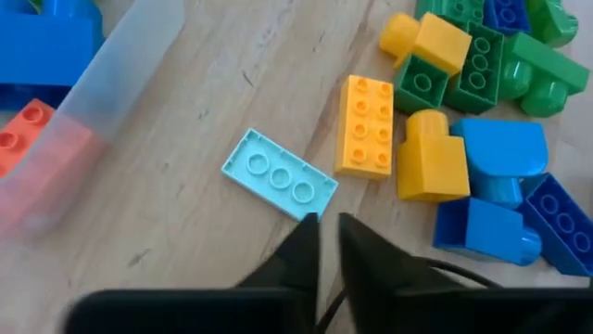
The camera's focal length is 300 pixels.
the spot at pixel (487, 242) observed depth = 17.9 centimeters
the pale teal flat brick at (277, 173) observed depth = 18.3 centimeters
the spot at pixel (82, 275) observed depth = 15.9 centimeters
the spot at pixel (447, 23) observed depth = 21.0 centimeters
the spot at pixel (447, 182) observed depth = 18.3 centimeters
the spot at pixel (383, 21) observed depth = 23.9 centimeters
